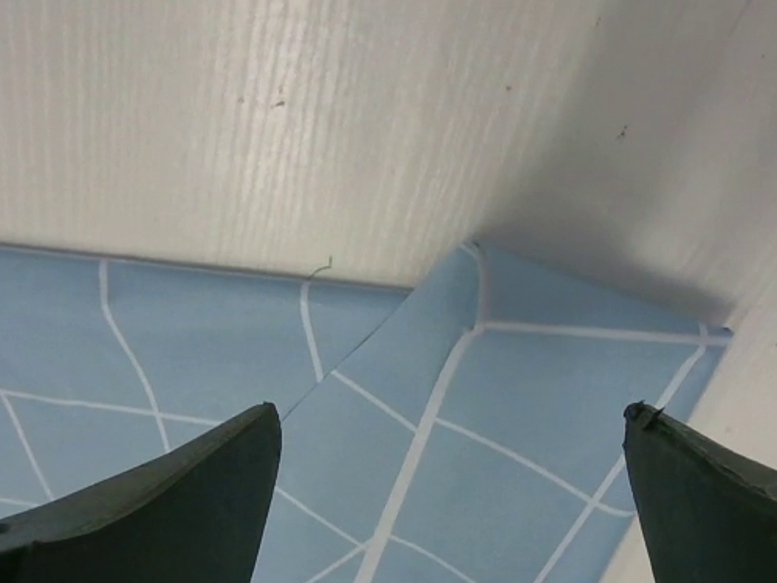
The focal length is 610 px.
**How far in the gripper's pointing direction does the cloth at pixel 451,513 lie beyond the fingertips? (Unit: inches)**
1.4

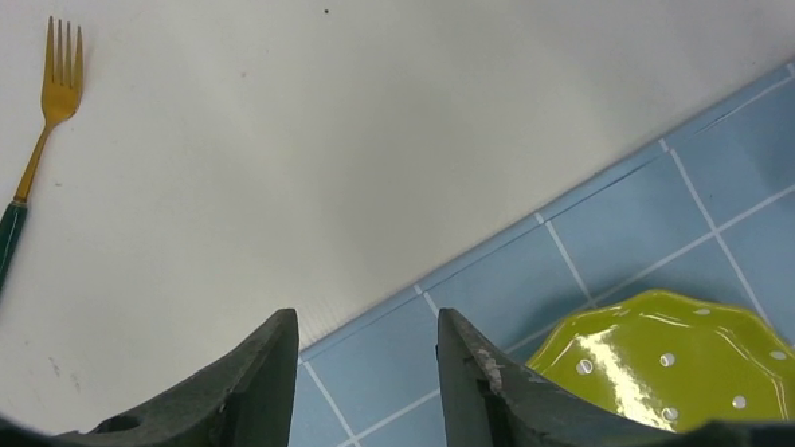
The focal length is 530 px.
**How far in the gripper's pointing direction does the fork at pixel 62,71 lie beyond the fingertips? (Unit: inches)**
8.0

